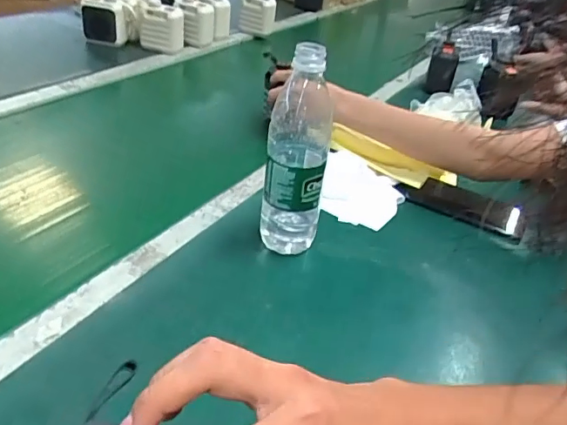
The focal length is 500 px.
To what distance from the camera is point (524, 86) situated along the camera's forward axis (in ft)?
2.989

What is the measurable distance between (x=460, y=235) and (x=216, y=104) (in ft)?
1.830

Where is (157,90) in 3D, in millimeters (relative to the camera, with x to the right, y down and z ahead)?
(-242, -235, 950)

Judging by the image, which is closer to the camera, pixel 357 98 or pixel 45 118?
pixel 357 98

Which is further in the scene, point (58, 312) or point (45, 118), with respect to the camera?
point (45, 118)

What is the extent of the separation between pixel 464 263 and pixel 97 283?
41.3cm

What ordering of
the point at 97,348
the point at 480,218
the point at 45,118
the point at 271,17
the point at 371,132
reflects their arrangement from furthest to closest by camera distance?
the point at 271,17 → the point at 45,118 → the point at 371,132 → the point at 480,218 → the point at 97,348

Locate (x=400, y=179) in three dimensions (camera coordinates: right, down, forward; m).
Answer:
(0.165, -0.046, 0.704)

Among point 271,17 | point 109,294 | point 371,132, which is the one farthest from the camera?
point 271,17

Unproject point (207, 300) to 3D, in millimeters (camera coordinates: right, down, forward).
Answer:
(-74, 87, 486)

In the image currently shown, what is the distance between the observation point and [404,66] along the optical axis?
7.591 ft

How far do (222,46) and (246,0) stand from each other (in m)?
0.128

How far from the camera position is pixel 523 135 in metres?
0.633

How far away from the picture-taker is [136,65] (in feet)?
3.197

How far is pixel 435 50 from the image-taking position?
3.465ft

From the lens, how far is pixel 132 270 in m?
0.515

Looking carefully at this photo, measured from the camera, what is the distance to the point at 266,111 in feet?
2.832

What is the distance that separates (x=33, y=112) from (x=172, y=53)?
0.367 meters

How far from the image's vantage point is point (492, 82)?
91.6cm

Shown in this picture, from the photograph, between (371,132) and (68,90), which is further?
(68,90)

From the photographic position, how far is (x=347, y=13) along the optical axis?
1703 millimetres

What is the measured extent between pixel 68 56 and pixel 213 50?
33.0 cm

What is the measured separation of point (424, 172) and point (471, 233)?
0.380 ft
